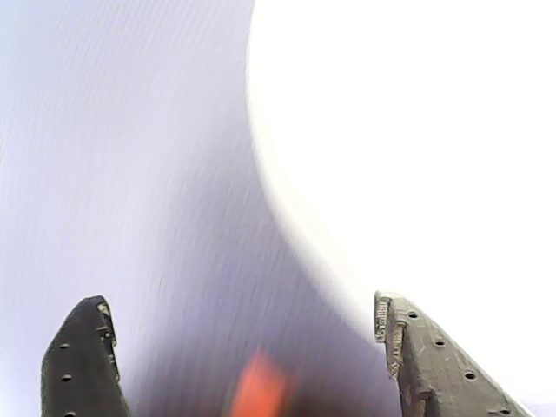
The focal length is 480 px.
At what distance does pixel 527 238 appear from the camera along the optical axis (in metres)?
0.200

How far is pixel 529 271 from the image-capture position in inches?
7.88

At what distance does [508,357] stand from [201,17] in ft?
0.735

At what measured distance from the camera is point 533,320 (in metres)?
0.199

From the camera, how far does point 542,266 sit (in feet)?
0.649

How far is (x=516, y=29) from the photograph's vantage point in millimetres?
192

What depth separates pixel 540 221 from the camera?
197 millimetres

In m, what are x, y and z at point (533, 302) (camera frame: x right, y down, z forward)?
(0.105, 0.046, 0.199)

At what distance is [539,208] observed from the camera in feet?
0.645

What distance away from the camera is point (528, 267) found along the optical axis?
0.657 feet

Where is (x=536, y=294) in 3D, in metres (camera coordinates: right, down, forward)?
(0.106, 0.042, 0.199)

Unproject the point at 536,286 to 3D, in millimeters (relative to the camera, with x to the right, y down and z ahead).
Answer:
(105, 38, 199)

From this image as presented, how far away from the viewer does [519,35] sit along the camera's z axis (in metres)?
0.192
